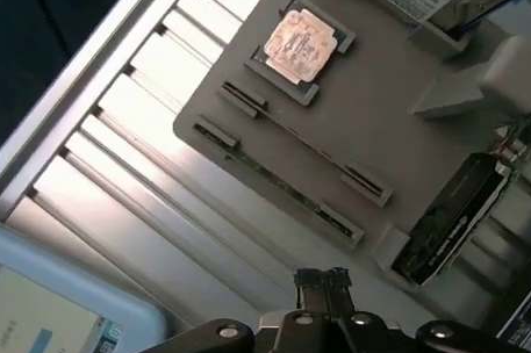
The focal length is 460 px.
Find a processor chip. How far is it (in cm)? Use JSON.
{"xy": [300, 47], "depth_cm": 33.1}
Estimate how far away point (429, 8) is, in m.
0.294
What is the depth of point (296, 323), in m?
0.103
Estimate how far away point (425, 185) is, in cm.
34.2
